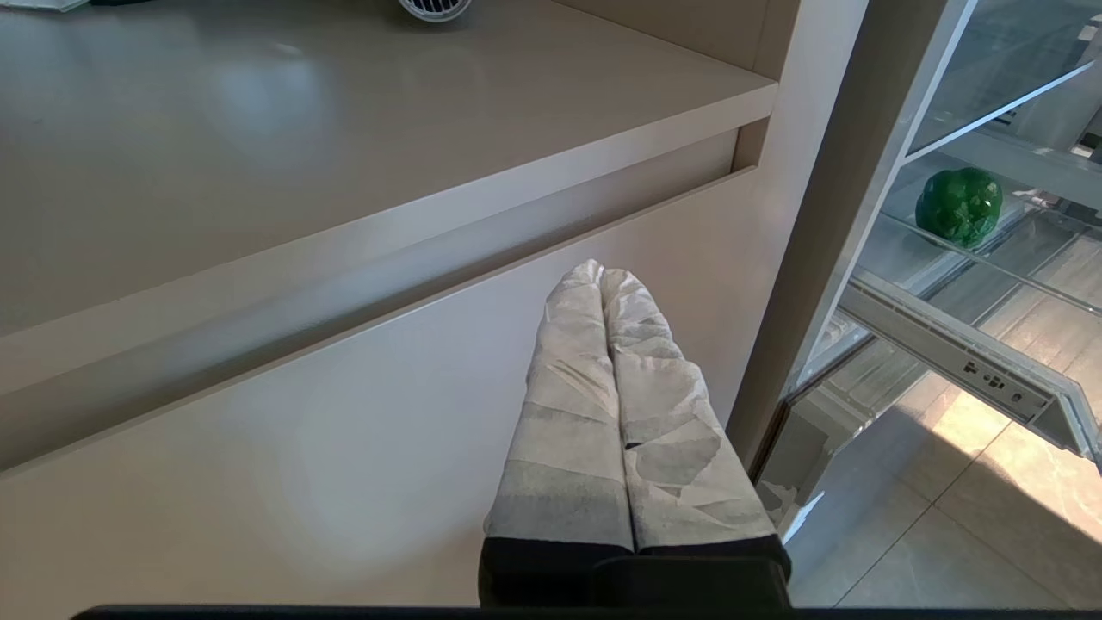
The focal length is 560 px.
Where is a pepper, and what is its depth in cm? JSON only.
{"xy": [958, 205], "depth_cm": 59.0}
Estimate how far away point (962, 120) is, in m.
0.564
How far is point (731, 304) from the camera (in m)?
0.429
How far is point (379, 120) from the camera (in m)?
0.260
